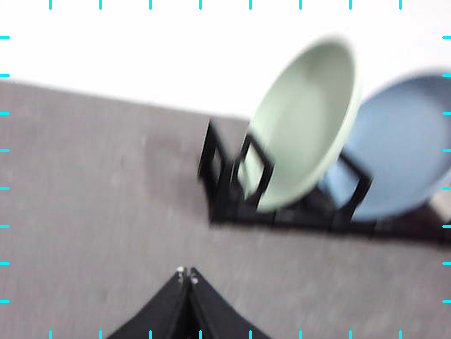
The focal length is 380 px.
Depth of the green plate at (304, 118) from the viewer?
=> It's roughly 18.4 inches from the lens.
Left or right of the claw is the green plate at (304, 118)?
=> Pretty sure it's right.
